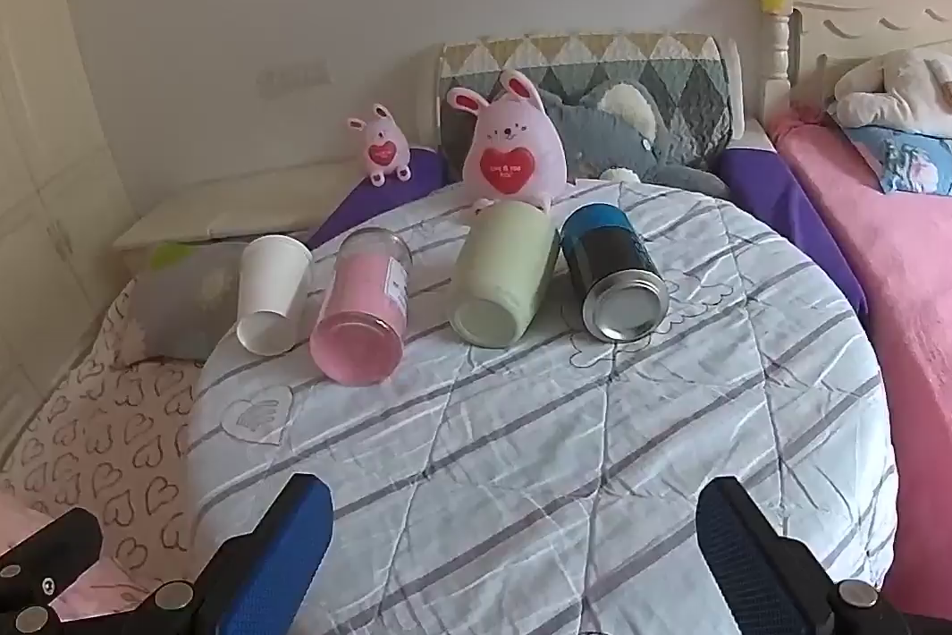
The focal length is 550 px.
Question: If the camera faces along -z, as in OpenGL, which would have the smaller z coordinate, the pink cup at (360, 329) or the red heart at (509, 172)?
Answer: The red heart.

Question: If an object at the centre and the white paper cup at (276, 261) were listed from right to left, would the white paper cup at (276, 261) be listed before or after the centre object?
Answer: After.

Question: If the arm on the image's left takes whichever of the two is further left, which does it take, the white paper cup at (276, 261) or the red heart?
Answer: The white paper cup.

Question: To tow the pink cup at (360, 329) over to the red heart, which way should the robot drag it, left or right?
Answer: Right.

